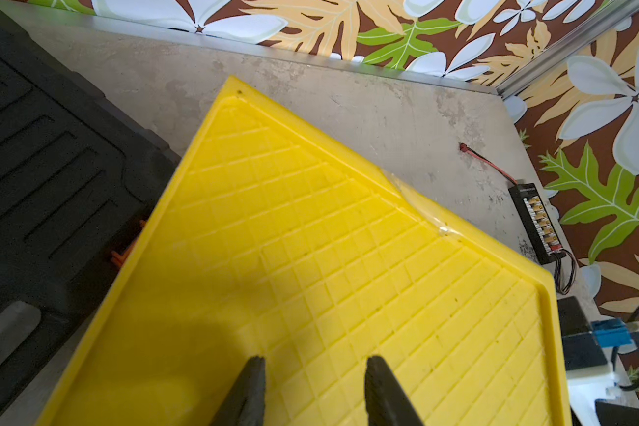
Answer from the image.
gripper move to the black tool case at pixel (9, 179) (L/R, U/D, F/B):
19 centimetres left, 0 centimetres up and 12 centimetres forward
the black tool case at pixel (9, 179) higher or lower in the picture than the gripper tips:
higher
